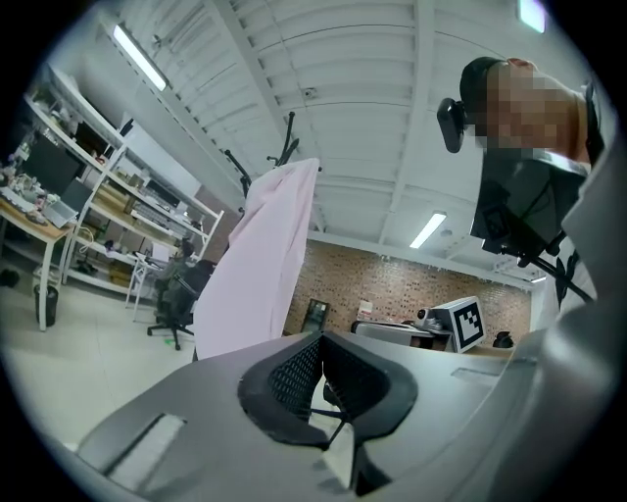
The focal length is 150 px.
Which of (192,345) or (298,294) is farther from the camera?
(298,294)

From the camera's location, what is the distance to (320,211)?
320.4 centimetres

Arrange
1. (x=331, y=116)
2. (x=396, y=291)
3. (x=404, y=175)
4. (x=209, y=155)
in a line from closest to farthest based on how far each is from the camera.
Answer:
(x=331, y=116) → (x=404, y=175) → (x=209, y=155) → (x=396, y=291)

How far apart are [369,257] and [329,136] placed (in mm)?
2559

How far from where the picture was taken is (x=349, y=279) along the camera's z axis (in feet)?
10.46

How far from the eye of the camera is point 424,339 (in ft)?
0.51

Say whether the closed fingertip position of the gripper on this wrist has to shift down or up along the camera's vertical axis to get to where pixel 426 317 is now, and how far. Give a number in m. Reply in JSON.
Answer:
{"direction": "down", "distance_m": 0.053}

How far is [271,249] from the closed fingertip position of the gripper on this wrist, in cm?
17.3

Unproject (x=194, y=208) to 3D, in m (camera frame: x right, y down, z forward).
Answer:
(-2.413, -0.860, 2.328)

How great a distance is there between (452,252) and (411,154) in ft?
8.68

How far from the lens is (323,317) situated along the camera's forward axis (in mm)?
2943

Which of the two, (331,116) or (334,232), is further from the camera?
(334,232)

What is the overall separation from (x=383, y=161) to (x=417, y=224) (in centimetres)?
146.9

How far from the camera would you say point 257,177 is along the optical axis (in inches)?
106.72

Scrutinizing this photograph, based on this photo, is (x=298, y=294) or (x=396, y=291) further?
(x=298, y=294)

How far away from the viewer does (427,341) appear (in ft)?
0.50

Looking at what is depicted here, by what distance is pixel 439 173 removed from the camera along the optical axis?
1.40m

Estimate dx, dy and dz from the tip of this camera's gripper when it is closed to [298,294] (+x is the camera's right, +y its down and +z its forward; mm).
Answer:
(-461, 930, 3213)

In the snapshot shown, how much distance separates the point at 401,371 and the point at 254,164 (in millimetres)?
3078

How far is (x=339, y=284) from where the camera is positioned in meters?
3.19

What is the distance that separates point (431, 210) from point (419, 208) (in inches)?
7.88

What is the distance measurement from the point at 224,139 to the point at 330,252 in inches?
124.13

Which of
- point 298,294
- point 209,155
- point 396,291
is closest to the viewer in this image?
point 209,155

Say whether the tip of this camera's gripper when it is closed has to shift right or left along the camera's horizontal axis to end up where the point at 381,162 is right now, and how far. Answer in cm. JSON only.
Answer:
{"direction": "right", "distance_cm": 80.8}

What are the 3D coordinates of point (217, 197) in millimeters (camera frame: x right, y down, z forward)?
(-2386, -1309, 3014)

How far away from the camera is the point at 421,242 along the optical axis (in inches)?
89.70

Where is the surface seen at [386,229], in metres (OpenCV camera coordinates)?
(1.353, -0.441, 2.741)
